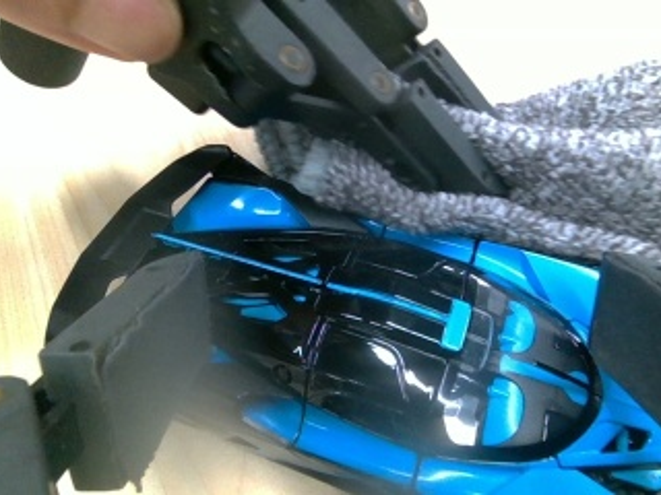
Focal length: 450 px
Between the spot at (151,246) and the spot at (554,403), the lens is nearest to the spot at (554,403).
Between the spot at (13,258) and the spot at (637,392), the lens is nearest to the spot at (637,392).
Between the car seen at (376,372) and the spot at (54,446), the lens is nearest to the spot at (54,446).
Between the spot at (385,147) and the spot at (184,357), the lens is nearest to the spot at (184,357).
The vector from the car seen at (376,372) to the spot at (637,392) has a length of 5 cm.
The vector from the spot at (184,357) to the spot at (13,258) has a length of 12 cm.
